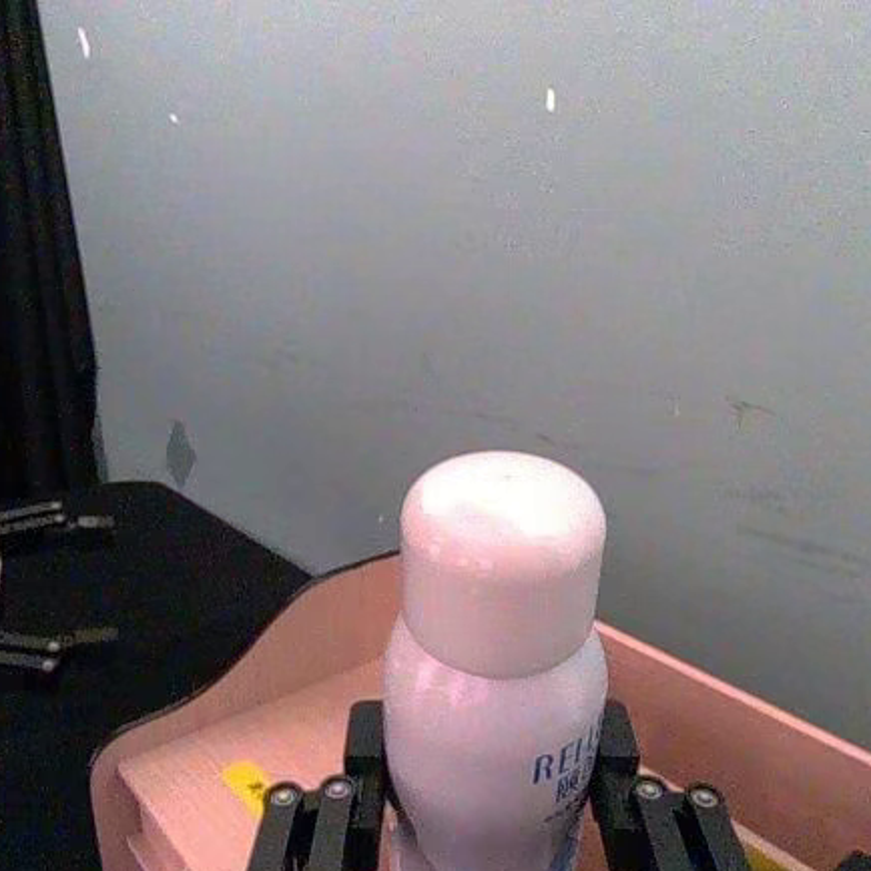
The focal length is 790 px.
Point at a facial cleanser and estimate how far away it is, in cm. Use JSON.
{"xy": [494, 703], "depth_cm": 12.4}
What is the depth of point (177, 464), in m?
0.86
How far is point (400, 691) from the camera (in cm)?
13.3
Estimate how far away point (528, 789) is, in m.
0.13
